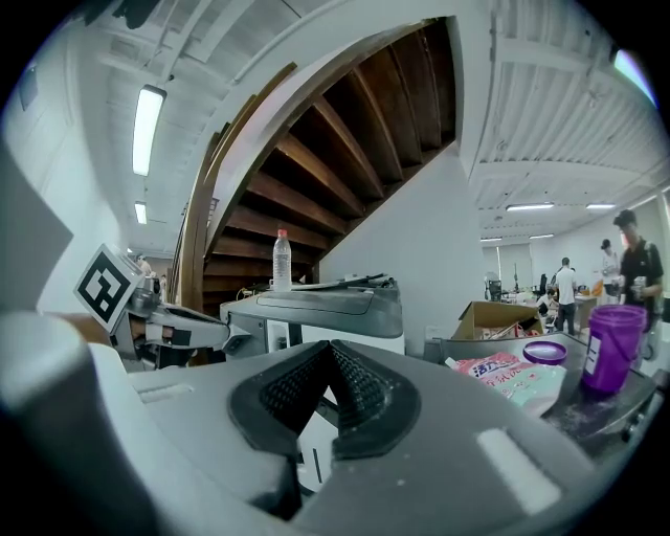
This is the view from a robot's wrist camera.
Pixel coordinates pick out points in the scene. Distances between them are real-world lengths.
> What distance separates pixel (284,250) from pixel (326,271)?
50.7 in
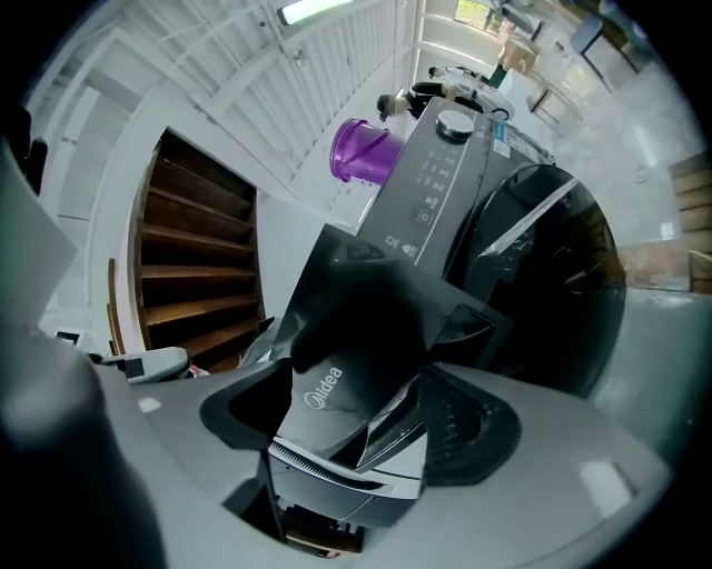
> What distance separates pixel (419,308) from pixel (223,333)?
64.9 in
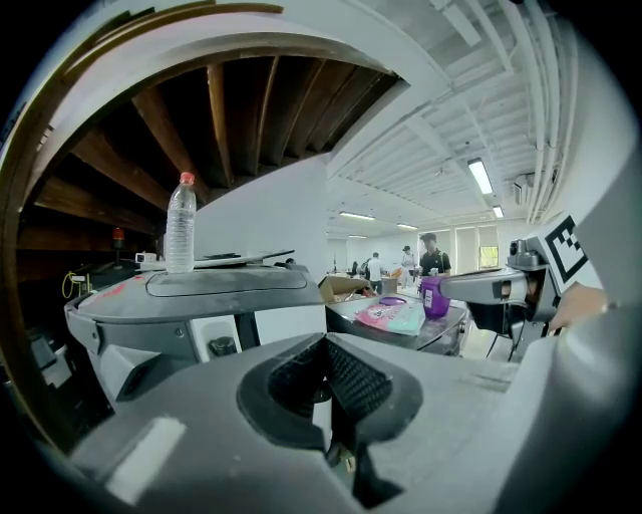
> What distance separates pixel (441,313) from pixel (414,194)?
127.8 in
